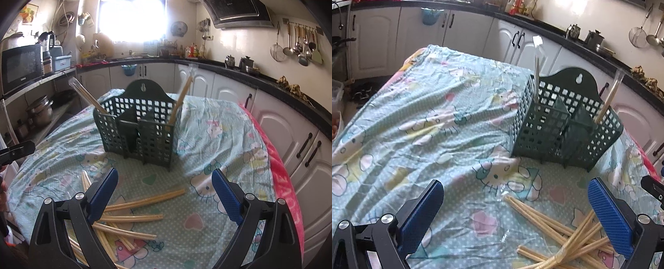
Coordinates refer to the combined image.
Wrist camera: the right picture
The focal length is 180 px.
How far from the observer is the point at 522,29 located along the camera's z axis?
1123mm

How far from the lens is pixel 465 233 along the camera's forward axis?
0.180 metres

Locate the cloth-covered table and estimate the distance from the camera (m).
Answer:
[421,135], 0.272 m

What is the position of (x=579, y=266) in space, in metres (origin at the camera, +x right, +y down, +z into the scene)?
(0.102, 0.175, 0.167)

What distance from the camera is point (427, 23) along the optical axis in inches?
43.06

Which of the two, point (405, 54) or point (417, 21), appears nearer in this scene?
point (417, 21)

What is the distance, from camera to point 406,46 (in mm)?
1165

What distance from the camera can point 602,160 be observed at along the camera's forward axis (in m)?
0.359

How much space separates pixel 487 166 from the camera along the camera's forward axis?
0.249 meters

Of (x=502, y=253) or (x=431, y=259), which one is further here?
(x=502, y=253)

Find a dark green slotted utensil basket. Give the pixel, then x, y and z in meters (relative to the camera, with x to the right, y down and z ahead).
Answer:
[564, 123], at (0.098, -0.016, 0.252)

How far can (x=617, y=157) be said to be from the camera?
14.94 inches

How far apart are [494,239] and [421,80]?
387 mm

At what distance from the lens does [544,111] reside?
242 millimetres

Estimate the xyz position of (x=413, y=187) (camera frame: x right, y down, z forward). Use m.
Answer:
(-0.109, 0.067, 0.202)

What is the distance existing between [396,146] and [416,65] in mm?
322

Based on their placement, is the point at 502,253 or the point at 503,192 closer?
the point at 502,253

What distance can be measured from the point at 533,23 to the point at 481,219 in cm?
127.1

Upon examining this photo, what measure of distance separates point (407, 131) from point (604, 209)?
28.6cm
